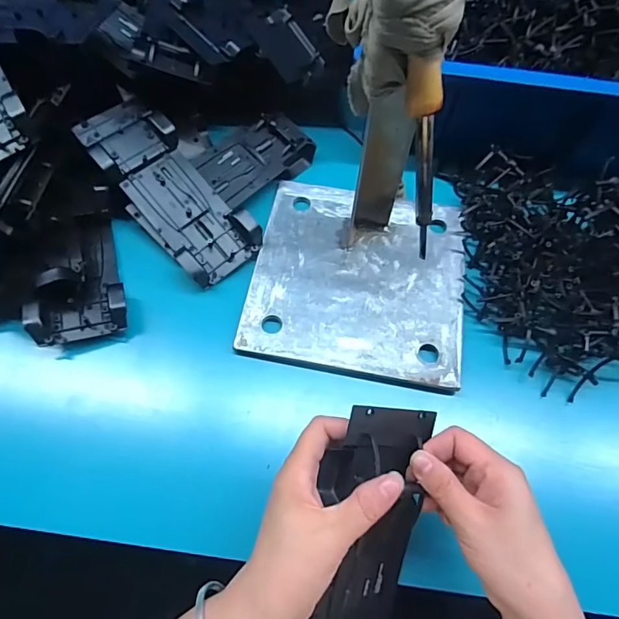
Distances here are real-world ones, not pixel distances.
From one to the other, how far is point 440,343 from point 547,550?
183 millimetres

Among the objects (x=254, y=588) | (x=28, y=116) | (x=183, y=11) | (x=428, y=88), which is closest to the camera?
(x=254, y=588)

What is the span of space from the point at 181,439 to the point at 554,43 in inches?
19.86

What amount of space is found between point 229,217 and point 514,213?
0.871 feet

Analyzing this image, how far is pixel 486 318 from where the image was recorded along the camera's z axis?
16.12 inches

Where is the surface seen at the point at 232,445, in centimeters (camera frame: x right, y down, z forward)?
(-6.3, 11.0, 36.0)

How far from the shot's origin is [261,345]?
0.39 m

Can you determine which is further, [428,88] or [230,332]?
[230,332]

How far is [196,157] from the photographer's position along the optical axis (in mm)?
451

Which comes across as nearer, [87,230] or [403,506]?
[403,506]

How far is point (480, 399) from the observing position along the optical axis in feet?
1.26

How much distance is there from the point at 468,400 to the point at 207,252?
268mm

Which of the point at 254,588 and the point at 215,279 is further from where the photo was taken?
the point at 215,279

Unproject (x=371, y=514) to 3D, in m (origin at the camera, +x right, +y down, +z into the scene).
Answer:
(0.033, 0.108, 0.236)

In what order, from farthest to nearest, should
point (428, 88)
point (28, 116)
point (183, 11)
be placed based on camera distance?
point (183, 11)
point (28, 116)
point (428, 88)

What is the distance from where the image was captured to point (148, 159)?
426 mm

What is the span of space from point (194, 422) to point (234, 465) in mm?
48

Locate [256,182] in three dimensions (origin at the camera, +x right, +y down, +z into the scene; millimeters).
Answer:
(-54, -126, 452)

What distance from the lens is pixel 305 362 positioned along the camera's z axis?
0.38 m

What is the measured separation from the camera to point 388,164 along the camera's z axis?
393mm

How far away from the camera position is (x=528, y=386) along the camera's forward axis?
0.39m

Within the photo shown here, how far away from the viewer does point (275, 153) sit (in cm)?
46.5

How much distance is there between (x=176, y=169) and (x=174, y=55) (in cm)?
9.9
